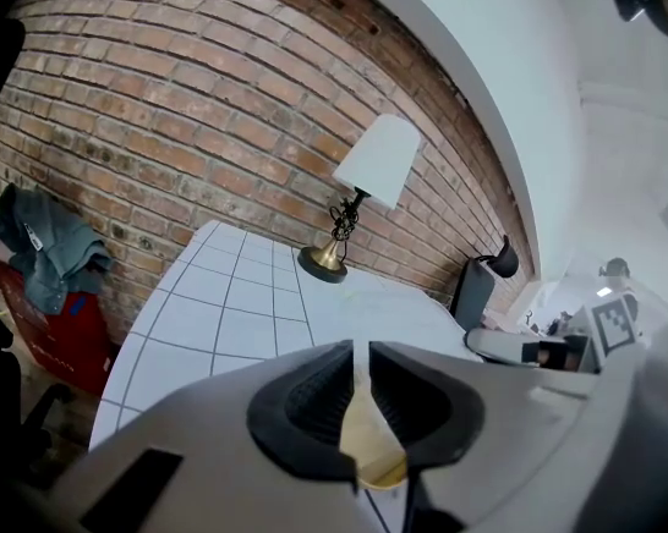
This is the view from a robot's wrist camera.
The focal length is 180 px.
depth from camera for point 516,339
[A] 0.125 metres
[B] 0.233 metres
A
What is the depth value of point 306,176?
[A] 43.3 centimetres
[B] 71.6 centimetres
A
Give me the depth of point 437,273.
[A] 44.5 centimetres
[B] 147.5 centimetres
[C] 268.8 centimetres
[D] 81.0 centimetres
D
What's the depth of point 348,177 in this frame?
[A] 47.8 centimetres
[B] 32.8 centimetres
B
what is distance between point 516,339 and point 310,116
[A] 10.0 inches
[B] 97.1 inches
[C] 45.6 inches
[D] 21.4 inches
D
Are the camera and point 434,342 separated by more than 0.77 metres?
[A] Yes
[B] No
B
